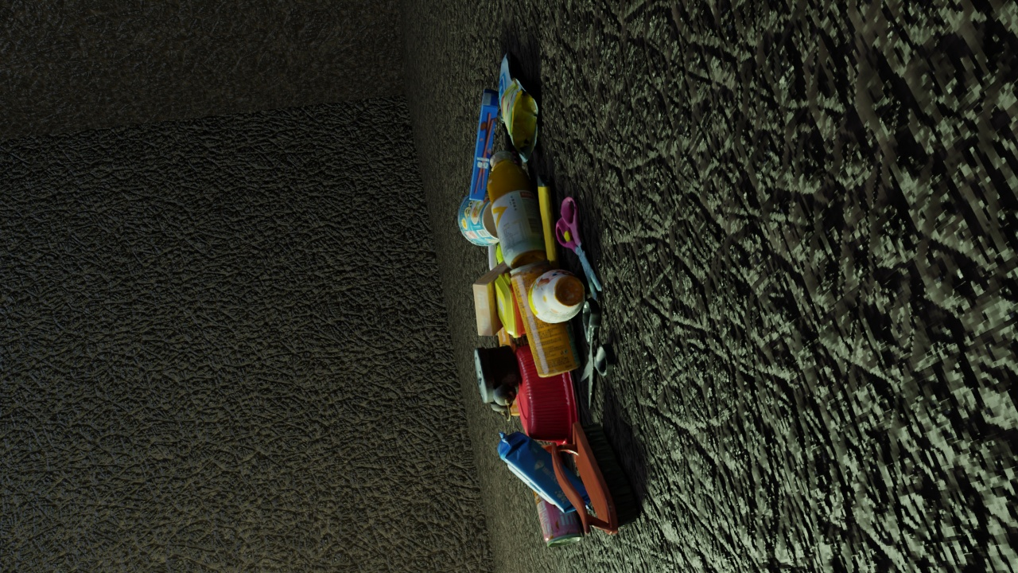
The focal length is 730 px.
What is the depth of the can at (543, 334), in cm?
95.0
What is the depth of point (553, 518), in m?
1.107
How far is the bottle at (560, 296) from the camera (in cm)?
86.9
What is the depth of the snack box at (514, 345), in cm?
118.2
